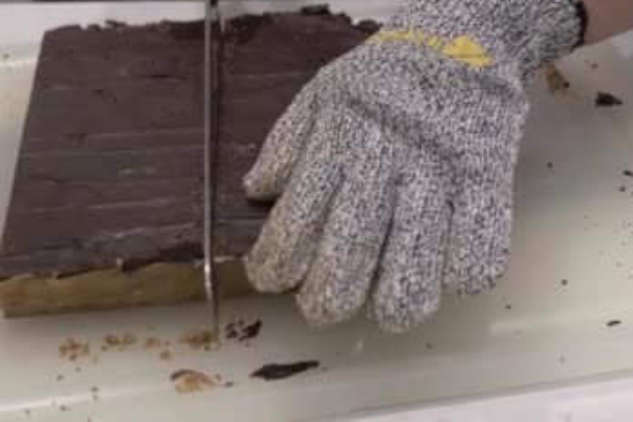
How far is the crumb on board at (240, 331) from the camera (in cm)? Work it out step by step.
Edge pixels: (222, 332), (262, 327)
True size ≈ 2.1 cm
Size in the image = √((262 − 222)² + (332 − 327)²) = 40 px
Focal length ≈ 1260 px
Distance from the camera = focal length × true size ÷ size in the image = 1260 × 2.1 ÷ 40 = 66.2 cm
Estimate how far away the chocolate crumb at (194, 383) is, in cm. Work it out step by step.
Edge pixels: (173, 386), (217, 379)
True size ≈ 2.2 cm
Size in the image = √((217 − 173)² + (386 − 379)²) = 45 px
Distance from the camera = focal length × true size ÷ size in the image = 1260 × 2.2 ÷ 45 = 61.6 cm
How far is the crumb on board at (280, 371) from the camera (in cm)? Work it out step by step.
Edge pixels: (250, 374), (317, 367)
True size ≈ 3.4 cm
Size in the image = √((317 − 250)² + (374 − 367)²) = 67 px
Distance from the camera = focal length × true size ÷ size in the image = 1260 × 3.4 ÷ 67 = 63.9 cm
